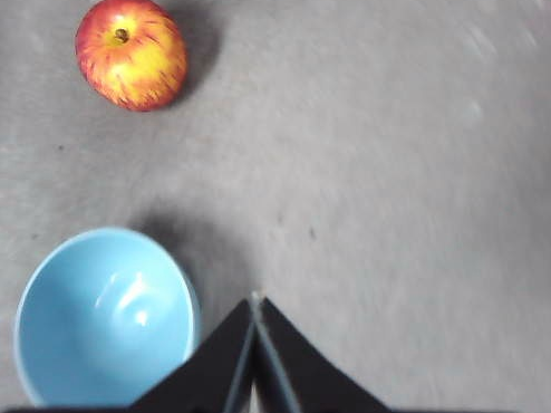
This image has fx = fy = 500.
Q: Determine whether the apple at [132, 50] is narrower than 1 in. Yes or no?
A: No
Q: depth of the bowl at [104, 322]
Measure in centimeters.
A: Roughly 37 cm.
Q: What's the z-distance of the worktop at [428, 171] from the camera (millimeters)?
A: I'd estimate 325 mm.
